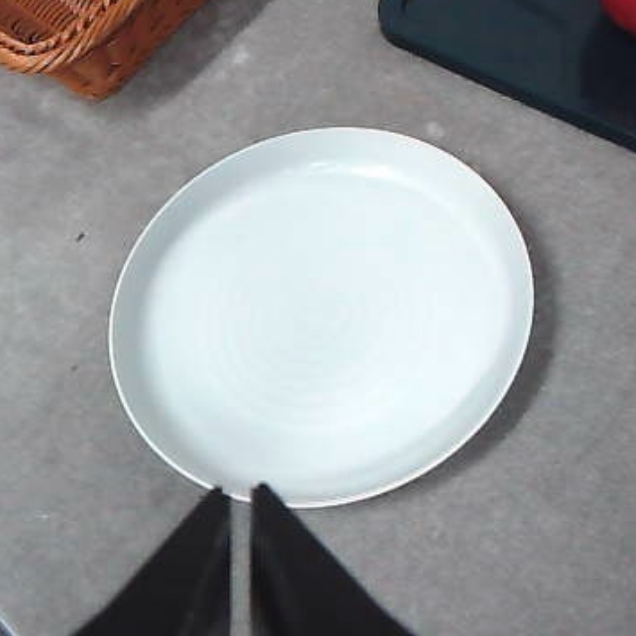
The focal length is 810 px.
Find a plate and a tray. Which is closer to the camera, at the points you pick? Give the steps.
Plate: pixel (325, 316), depth ~ 36.0 cm
Tray: pixel (509, 17), depth ~ 40.8 cm
Compare the depths: 36.0 < 40.8
Closer: plate
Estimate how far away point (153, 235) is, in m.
0.392
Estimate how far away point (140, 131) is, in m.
0.449
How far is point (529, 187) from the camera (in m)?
0.365
